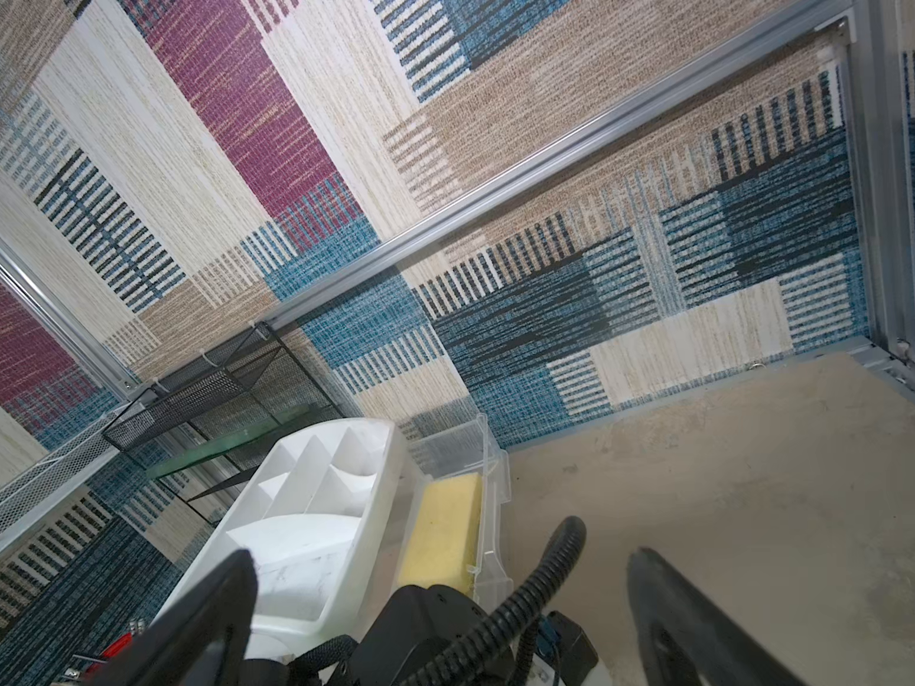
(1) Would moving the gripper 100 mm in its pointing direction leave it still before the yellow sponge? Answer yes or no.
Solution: yes
